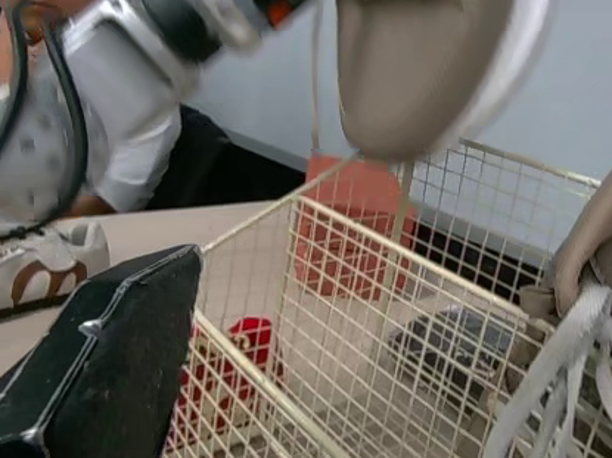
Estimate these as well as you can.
What's the z-distance of the spot at pixel (56, 198) from the camera? Give it in m.
0.259 m.
Along the viewing direction, how far away is the spot at pixel (155, 267)? Give it in m.
0.086 m.
Of the two, the spot at pixel (80, 53) and the spot at pixel (415, 55), which one is farther back?
The spot at pixel (80, 53).
Who's closer to the camera, the spot at pixel (84, 90) or the spot at pixel (9, 377)?
The spot at pixel (9, 377).
What depth would a depth sensor at the camera report for the spot at pixel (366, 74)? Give it in m.
0.209 m.
